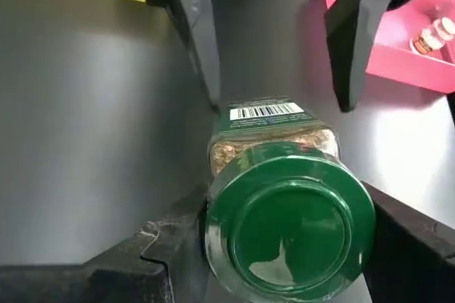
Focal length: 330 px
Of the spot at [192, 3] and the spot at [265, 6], the spot at [192, 3] is higher.
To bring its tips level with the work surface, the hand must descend 207mm.
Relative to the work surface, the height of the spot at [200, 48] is 186mm.
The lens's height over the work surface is 302mm.
